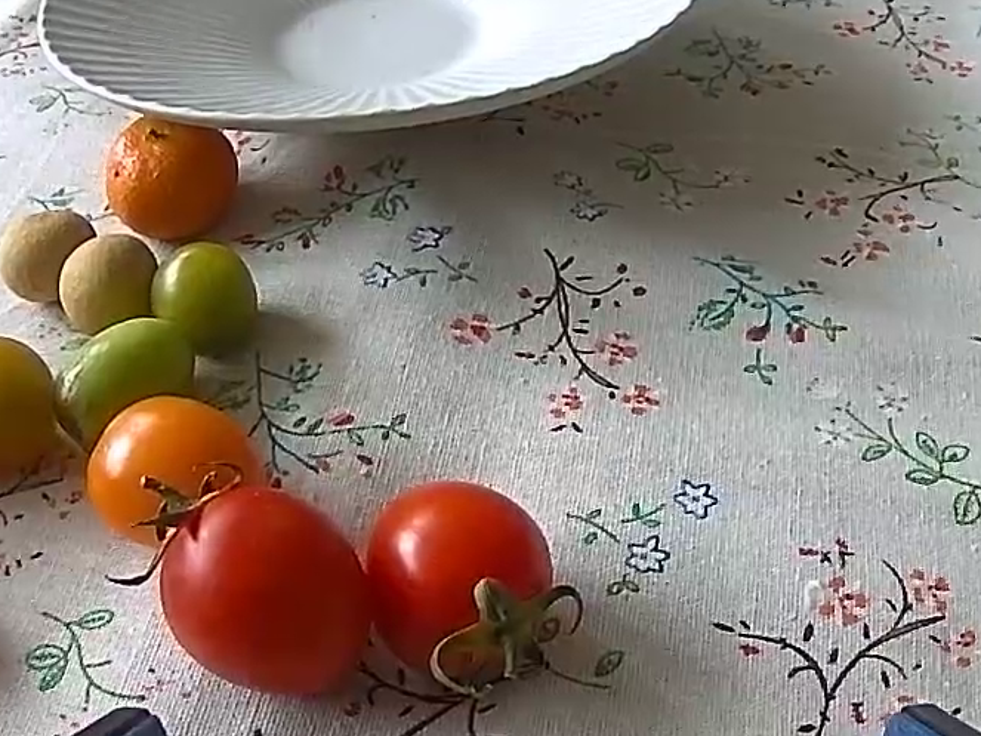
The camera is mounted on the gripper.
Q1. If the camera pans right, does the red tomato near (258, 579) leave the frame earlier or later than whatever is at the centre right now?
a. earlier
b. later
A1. a

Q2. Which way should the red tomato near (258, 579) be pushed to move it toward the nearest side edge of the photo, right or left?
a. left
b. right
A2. a

